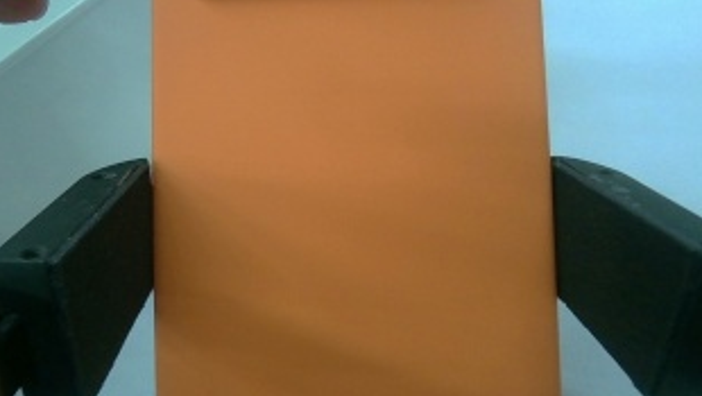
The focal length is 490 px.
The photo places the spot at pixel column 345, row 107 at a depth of 9.3 cm.
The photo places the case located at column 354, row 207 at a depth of 8.9 cm.
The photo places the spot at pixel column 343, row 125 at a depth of 9.2 cm.
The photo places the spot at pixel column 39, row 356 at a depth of 6.3 cm.
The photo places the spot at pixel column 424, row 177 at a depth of 9.1 cm.
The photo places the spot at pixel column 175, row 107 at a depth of 9.3 cm.
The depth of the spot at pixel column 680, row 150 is 16.7 cm.
